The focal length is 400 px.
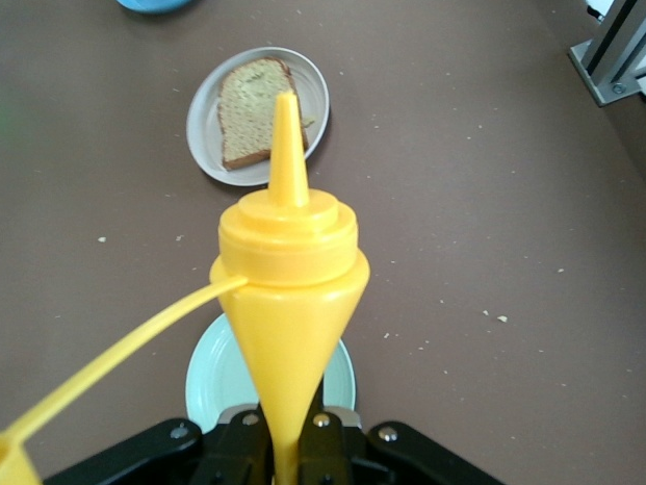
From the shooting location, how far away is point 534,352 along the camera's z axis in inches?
15.86

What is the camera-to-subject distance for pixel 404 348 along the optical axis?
1.431 feet

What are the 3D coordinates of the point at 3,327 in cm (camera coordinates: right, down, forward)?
(-46.6, 12.4, 58.3)

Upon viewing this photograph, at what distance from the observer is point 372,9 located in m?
0.546

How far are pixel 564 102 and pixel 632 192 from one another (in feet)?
0.405

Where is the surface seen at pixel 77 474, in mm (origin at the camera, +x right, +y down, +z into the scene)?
(-58, 55, 94)

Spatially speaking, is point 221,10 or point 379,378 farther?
point 221,10

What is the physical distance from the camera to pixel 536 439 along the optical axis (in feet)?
1.263

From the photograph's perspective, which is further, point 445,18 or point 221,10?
point 221,10

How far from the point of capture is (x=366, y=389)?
1.431 feet

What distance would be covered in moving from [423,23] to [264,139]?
0.845 ft

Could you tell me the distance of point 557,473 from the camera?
0.375m

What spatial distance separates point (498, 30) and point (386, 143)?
0.645ft

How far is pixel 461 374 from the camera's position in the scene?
415mm

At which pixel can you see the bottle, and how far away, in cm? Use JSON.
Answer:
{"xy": [291, 274], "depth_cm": 10.2}

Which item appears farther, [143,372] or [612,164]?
[143,372]

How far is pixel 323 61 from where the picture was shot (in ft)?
1.792

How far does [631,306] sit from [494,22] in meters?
0.365
